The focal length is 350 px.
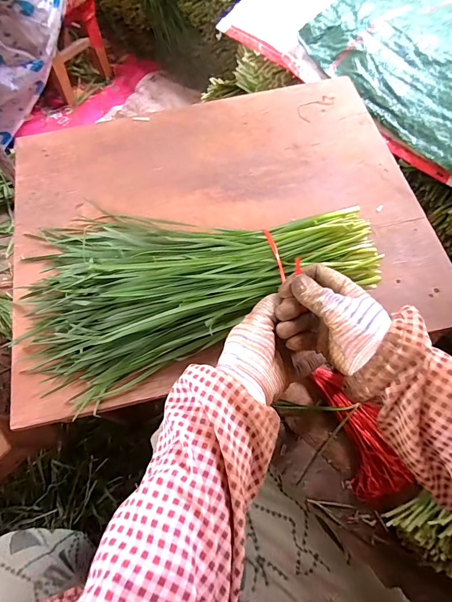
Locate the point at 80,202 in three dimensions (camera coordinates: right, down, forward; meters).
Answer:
(-0.225, -0.153, 0.537)

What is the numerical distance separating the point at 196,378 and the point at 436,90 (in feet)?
2.26

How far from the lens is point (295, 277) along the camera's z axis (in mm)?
330

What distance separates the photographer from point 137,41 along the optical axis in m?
1.27

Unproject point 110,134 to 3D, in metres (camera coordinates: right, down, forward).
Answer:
(-0.197, -0.283, 0.588)

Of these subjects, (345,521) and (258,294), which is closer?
(258,294)

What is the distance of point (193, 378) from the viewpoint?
29.9 centimetres

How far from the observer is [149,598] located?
20.9 centimetres

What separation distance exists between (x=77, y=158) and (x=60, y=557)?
57.0cm

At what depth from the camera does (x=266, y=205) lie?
1.696 ft

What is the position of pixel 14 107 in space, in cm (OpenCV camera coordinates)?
(-63.0, -57.7, 103.0)

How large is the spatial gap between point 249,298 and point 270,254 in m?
0.06

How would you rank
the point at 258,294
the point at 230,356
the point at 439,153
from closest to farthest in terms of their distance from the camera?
the point at 230,356 < the point at 258,294 < the point at 439,153

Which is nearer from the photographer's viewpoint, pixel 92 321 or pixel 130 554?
pixel 130 554

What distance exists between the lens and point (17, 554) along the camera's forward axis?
1.302 feet

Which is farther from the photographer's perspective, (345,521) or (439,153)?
(345,521)

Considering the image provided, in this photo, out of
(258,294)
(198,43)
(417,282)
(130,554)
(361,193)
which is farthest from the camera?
(198,43)

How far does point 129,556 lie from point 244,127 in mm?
591

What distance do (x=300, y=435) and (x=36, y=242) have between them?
0.65 meters

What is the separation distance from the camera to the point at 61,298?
0.44 m

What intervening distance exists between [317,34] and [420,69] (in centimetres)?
20.6

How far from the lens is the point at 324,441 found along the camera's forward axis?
0.77 metres

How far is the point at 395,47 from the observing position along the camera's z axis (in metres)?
0.66
